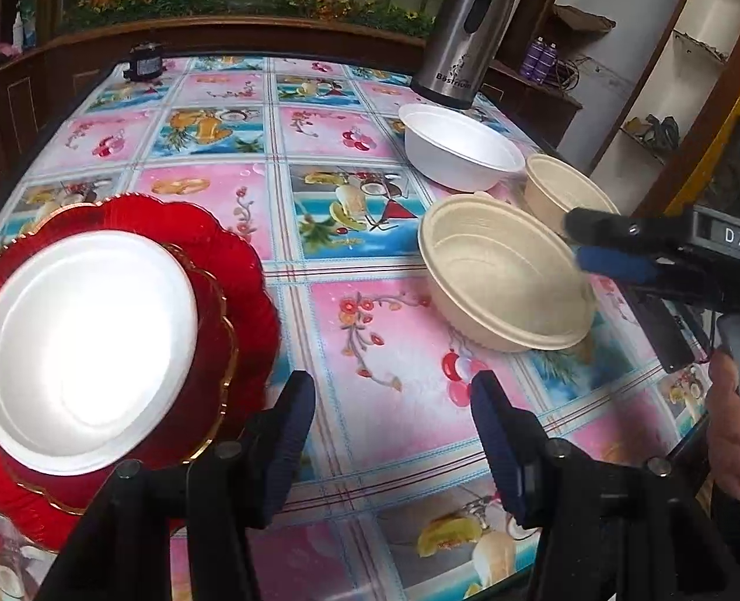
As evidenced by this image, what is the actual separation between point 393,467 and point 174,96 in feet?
1.65

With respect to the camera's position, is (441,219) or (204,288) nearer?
(204,288)

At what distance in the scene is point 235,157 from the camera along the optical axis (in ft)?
1.03

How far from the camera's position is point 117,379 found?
15.0 centimetres

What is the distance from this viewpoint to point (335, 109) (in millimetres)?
438

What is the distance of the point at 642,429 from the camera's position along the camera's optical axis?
22.0 centimetres

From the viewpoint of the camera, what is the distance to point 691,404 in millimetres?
251

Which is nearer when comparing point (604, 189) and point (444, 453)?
point (444, 453)

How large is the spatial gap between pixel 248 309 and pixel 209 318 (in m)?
0.02

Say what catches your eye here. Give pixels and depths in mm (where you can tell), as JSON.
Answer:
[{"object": "small beige fibre bowl", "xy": [561, 188]}, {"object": "white foam bowl", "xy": [455, 147]}, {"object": "steel thermos jug", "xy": [464, 32], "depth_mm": 461}, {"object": "white round foam plate", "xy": [86, 351]}, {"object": "red scalloped plastic plates", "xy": [236, 264], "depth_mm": 183}, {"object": "large beige fibre bowl", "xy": [502, 278], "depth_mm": 279}]

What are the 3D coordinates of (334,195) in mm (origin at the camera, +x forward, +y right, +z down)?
(309, -33, -93)

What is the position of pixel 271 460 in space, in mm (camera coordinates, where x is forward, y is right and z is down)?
(76, -23, 37)

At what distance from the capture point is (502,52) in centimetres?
133.9

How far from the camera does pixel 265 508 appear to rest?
66 mm

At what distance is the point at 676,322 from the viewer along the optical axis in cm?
32.9

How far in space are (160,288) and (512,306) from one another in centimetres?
23.6

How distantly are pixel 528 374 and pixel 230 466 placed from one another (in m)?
0.22

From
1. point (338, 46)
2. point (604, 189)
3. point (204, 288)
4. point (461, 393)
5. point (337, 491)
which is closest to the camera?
point (337, 491)
